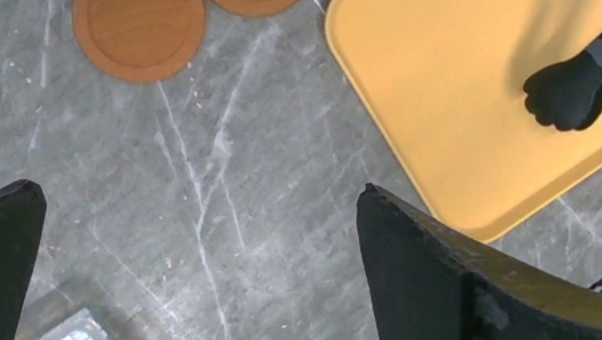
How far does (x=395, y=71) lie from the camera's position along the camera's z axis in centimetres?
42.8

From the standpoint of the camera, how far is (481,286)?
0.285 ft

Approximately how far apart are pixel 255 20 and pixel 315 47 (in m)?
0.05

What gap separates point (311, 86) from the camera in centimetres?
41.9

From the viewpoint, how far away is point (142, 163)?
0.40 meters

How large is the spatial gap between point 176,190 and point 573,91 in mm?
277

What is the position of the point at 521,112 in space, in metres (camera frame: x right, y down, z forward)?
(0.163, -0.044, 0.457)

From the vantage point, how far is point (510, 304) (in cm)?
7.9

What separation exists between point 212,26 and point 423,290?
1.060 ft

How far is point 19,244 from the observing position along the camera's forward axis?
4.96 inches

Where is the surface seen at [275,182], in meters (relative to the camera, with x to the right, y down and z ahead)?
(-0.020, 0.008, 0.427)

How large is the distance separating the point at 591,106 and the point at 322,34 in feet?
0.60

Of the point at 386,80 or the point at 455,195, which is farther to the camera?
the point at 455,195

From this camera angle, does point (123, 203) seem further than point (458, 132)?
No

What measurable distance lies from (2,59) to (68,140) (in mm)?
72

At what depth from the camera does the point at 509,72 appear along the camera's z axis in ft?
1.47

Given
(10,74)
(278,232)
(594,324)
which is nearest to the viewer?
(594,324)

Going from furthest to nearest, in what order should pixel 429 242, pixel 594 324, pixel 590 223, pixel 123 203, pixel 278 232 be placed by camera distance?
pixel 590 223
pixel 278 232
pixel 123 203
pixel 429 242
pixel 594 324

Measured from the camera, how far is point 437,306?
10.0 centimetres

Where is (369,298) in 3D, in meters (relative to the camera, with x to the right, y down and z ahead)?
(0.050, 0.097, 0.462)

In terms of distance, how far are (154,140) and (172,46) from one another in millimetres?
69

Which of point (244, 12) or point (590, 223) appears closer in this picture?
point (244, 12)

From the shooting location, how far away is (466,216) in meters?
0.46
